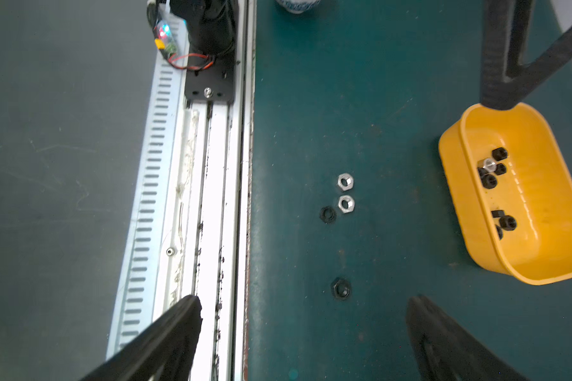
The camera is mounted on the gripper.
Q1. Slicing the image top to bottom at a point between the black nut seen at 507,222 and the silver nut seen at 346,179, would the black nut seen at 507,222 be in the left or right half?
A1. right

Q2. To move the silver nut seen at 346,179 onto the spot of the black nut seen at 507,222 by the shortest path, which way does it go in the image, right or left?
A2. right

